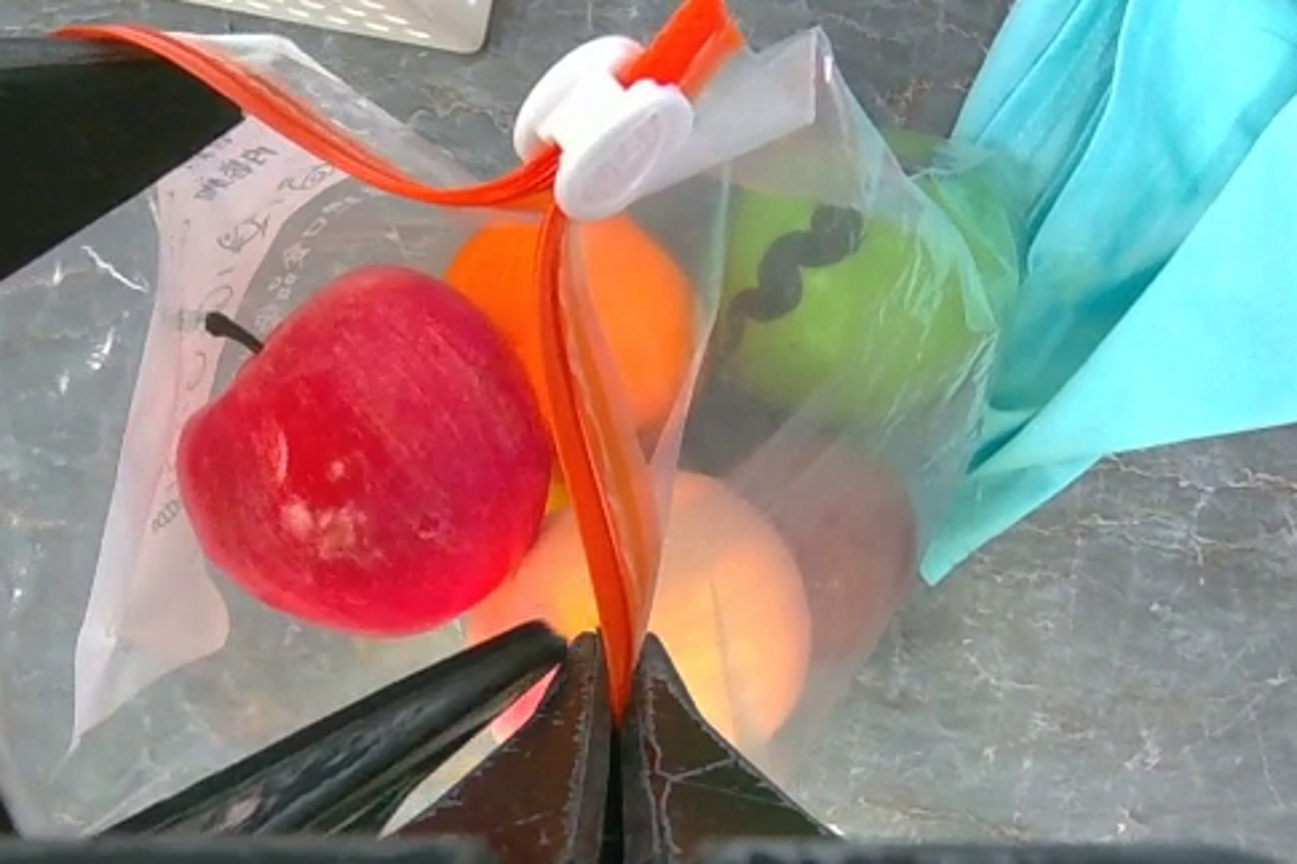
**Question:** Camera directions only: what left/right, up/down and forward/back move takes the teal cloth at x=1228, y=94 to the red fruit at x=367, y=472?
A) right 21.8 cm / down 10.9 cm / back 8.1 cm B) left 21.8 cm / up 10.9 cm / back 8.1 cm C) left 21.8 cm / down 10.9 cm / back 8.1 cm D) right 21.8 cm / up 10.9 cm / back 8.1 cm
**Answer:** C) left 21.8 cm / down 10.9 cm / back 8.1 cm

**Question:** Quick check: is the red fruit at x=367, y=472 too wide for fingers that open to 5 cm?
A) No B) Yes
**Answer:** B) Yes

